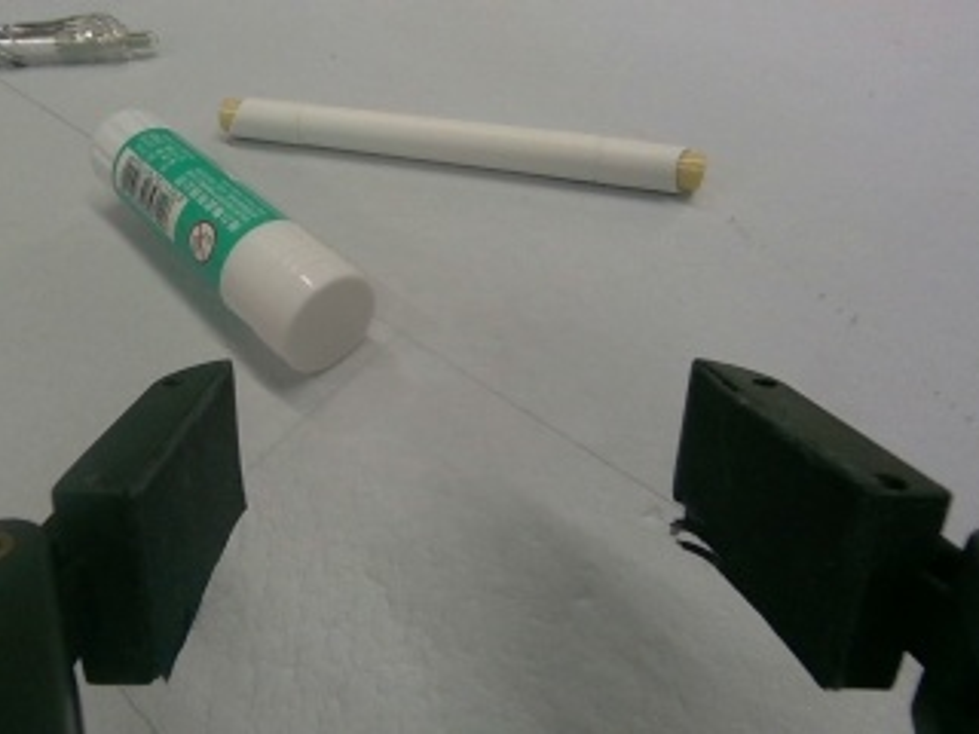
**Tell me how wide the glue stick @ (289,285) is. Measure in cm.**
2.1 cm

